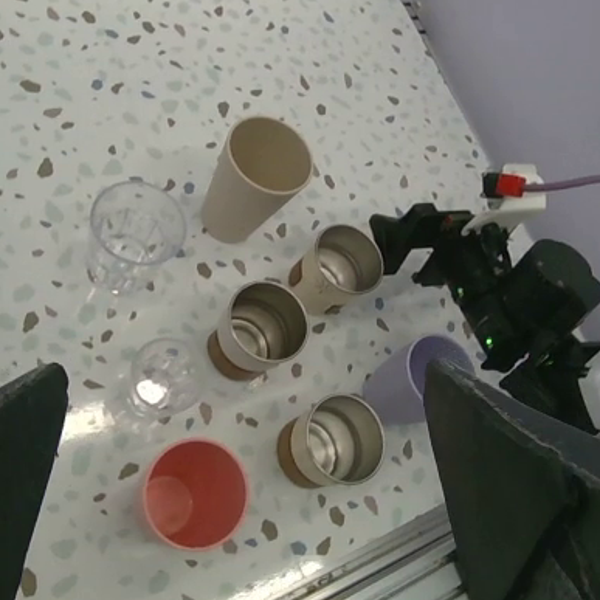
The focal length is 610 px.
Prompt: If objects are stored in an array ordered by image column, with index 0 at the left, which gets index 0: the coral-red cup at (196, 492) or the lavender cup at (396, 388)?
(A) the lavender cup
(B) the coral-red cup
Response: B

Prompt: To push the lavender cup at (396, 388) aside, should the gripper travel along the left or right part of the frame?
(A) left
(B) right
Response: B

